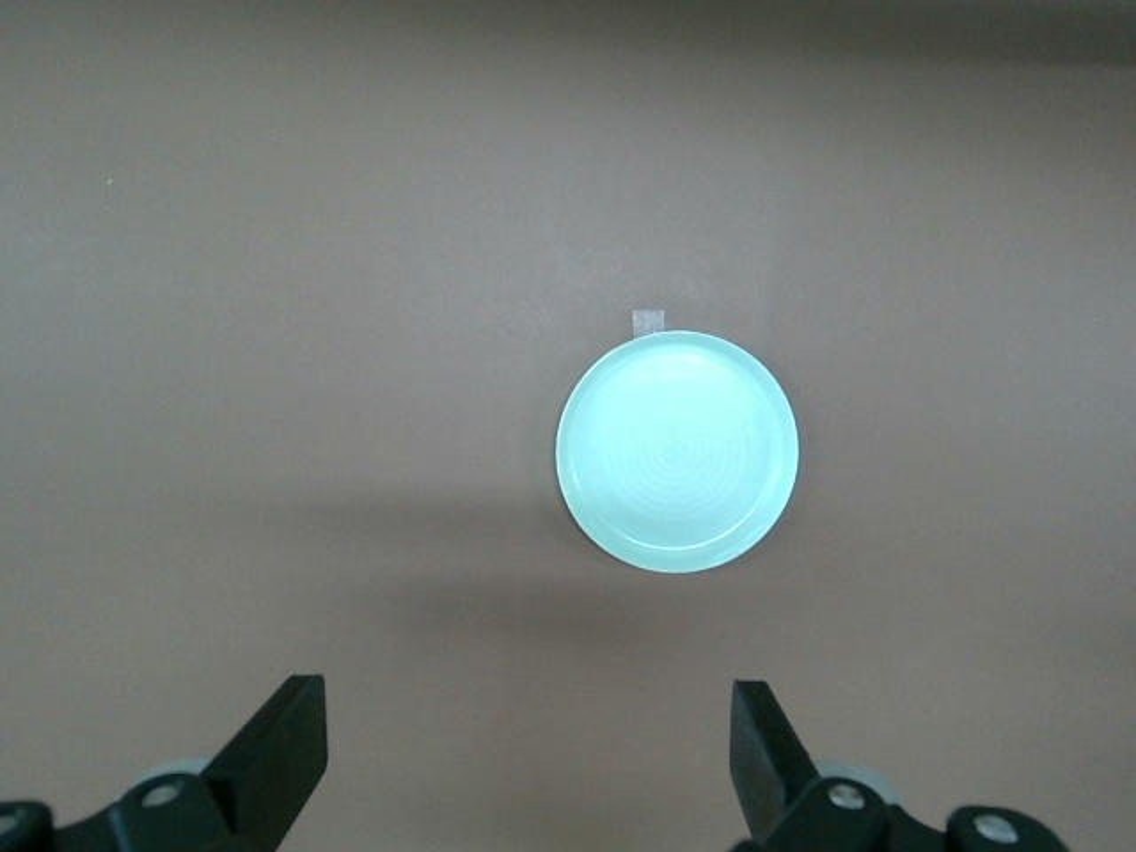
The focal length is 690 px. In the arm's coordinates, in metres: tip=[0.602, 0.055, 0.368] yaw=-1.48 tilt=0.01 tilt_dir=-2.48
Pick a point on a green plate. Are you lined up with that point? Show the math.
Green plate: pixel (675, 448)
Going straight down, the gripper lands at: (558, 468)
Offset right in the image ≈ 0.091 m
Offset up in the image ≈ 0.014 m
Image right, in the arm's axes = (cos(yaw), sin(yaw)) = (cos(-1.48), sin(-1.48)) = (0.091, -0.996)
Image up, in the arm's axes = (-sin(yaw), cos(yaw)) = (0.996, 0.091)
Move = offset right · image right + offset up · image up = 0.091 · (0.091, -0.996) + 0.014 · (0.996, 0.091) = (0.022, -0.089) m
New position = tip + move = (0.602, 0.055) + (0.022, -0.089) = (0.624, -0.034) m
Length of the move = √(0.022² + (-0.089)²) = 0.092 m
Lined up (within 0.02 m)? 0.092 ≥ 0.02, so no
